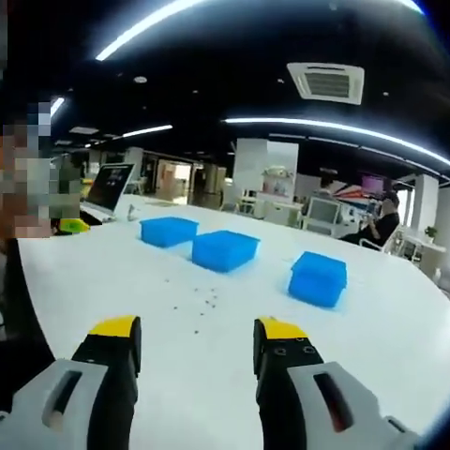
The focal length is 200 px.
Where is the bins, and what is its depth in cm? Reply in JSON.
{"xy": [169, 231], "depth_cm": 54.7}
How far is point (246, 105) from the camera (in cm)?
312.6
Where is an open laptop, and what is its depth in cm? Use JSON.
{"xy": [108, 187], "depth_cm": 83.4}
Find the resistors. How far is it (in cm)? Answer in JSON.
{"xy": [206, 302], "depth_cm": 31.3}
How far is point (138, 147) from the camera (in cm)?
457.0
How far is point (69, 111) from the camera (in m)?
3.355
